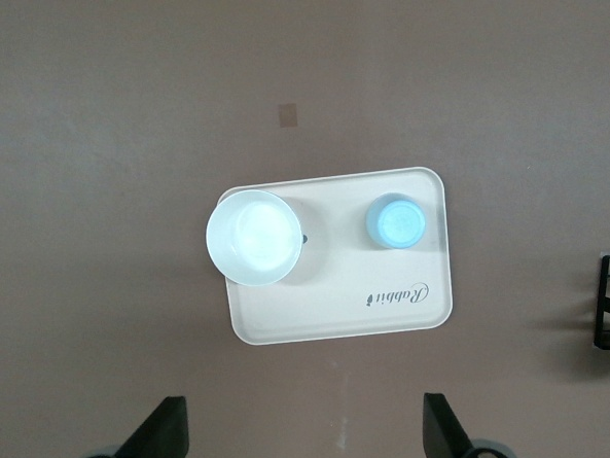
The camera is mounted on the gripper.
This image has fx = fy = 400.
- If the gripper moved a little to the right in this view, would it get closer to the light blue cup located at <394, 218>?
- Yes
- Scanning the camera image from right to left, does the light blue cup located at <394, 218> show up earlier than the gripper?
- Yes
